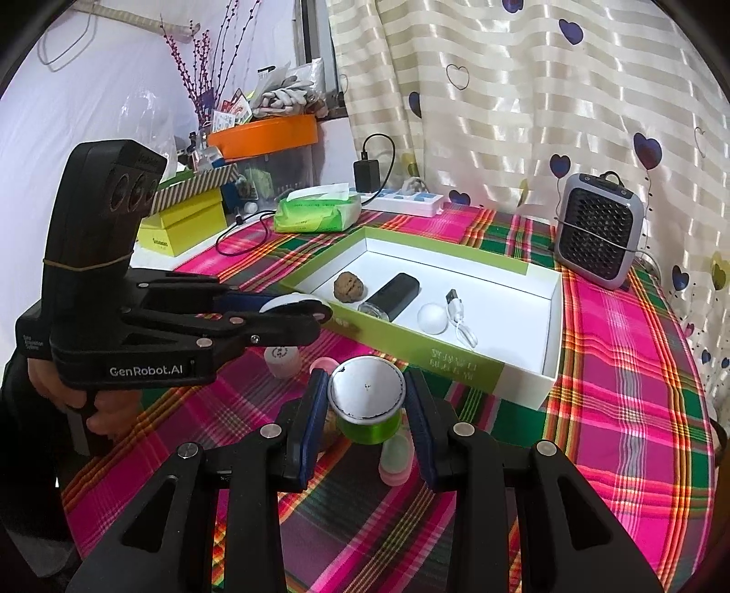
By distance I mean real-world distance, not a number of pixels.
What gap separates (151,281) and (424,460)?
0.181m

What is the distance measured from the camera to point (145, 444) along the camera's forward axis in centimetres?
15.0

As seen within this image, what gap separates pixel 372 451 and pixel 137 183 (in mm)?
204

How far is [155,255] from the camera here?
478 millimetres

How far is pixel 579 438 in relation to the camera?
13.3 centimetres

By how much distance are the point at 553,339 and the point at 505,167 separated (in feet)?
1.259

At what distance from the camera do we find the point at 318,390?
0.103 m

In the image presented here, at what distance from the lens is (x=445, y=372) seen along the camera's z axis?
191 millimetres

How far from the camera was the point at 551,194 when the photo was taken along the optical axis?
15.68 inches

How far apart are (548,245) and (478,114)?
264 millimetres

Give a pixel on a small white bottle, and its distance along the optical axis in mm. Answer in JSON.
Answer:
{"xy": [283, 360], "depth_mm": 199}

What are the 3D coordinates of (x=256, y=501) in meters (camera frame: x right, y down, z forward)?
(-0.025, 0.045, 0.050)

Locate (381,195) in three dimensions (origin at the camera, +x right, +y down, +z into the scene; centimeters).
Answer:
(3.4, -21.2, 51.1)

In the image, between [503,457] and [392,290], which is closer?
[503,457]

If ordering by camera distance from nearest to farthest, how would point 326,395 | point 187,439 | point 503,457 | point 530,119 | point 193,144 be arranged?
point 503,457 < point 326,395 < point 187,439 < point 530,119 < point 193,144

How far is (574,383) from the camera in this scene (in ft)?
0.556

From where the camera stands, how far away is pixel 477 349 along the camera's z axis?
8.44 inches
